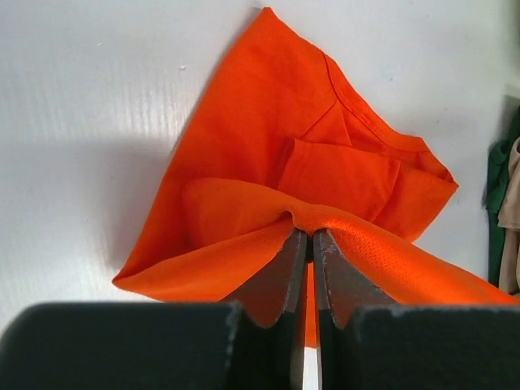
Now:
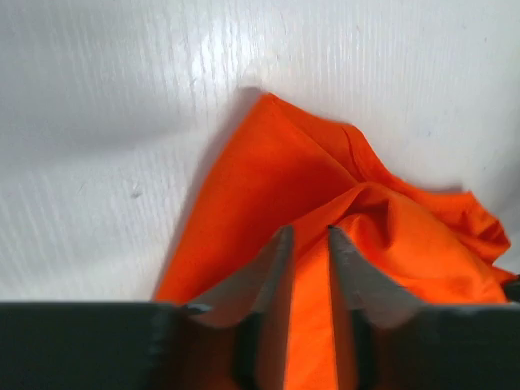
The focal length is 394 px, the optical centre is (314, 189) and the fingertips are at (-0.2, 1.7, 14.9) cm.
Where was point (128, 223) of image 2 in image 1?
[173, 89]
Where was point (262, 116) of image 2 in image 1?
[263, 25]
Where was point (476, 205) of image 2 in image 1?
[427, 150]
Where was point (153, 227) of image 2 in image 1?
[187, 97]
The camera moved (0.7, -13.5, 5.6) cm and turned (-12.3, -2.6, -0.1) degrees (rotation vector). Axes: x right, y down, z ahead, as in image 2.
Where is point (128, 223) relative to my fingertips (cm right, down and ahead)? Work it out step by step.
Same point in image 1: (173, 89)
Lens distortion: small
With the camera's turn undone = (173, 89) rotated by (12.3, 2.6, 0.1) degrees = (182, -6)
Shift in y = -6 - 223 = -229 px
Pixels from centre = -6 - 189 = -195 px
Depth = (focal length * move down - pixels from centre * move ahead) / shift = (394 * (-13.5) - (-195) * 5.6) / (-229) = (-5319 - (-1092)) / (-229) = -4227 / (-229) = 18.5 cm
Right of the camera = (x - centre x) * depth / focal length = (128 - 314) * 18.5 / 394 = -8.7 cm
Down from the camera = (y - centre y) * depth / focal length = (223 - 189) * 18.5 / 394 = 1.6 cm
From the fingertips = (right, down, depth) - fingertips = (-8.7, 1.6, 18.5) - (-0.2, 1.7, 14.9) = (-8.5, -0.1, 3.6) cm
Is that point where the fingertips would close? no
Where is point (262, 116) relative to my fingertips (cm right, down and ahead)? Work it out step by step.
Same point in image 1: (263, 25)
Lens distortion: small
With the camera's turn undone = (263, 25) rotated by (12.3, 2.6, 0.1) degrees = (276, -85)
Shift in y = -85 - 116 = -201 px
Pixels from centre = -85 - 189 = -274 px
Depth = (focal length * move down - pixels from centre * move ahead) / shift = (394 * (-13.5) - (-274) * 5.6) / (-201) = (-5319 - (-1534.4)) / (-201) = -3784.6 / (-201) = 18.8 cm
Right of the camera = (x - centre x) * depth / focal length = (262 - 314) * 18.8 / 394 = -2.5 cm
Down from the camera = (y - centre y) * depth / focal length = (116 - 189) * 18.8 / 394 = -3.5 cm
From the fingertips = (right, down, depth) - fingertips = (-2.5, -3.5, 18.8) - (-0.2, 1.7, 14.9) = (-2.3, -5.2, 3.9) cm
Is that point where the fingertips would close? no
